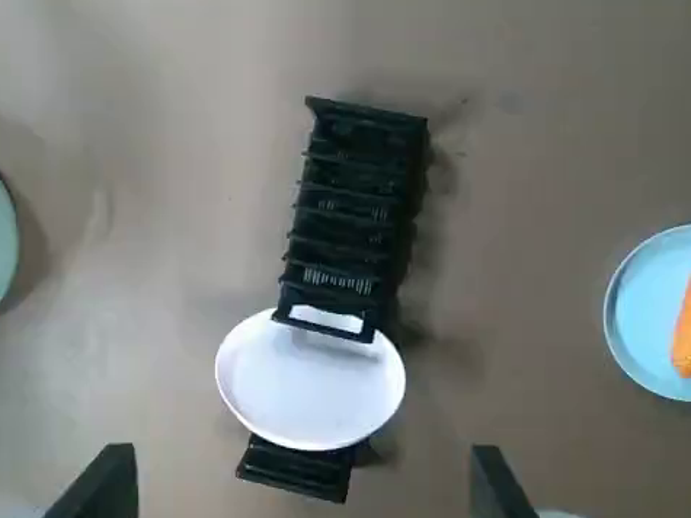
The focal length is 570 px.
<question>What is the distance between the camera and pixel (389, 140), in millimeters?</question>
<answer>approximately 577 millimeters</answer>
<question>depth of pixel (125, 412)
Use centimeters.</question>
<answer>approximately 67.8 centimeters</answer>
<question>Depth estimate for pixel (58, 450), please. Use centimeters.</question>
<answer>approximately 69.5 centimeters</answer>
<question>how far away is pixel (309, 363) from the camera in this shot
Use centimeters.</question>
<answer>approximately 58.6 centimeters</answer>
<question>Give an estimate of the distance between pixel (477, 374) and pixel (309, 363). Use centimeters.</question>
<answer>approximately 19.0 centimeters</answer>
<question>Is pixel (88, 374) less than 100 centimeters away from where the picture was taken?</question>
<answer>yes</answer>
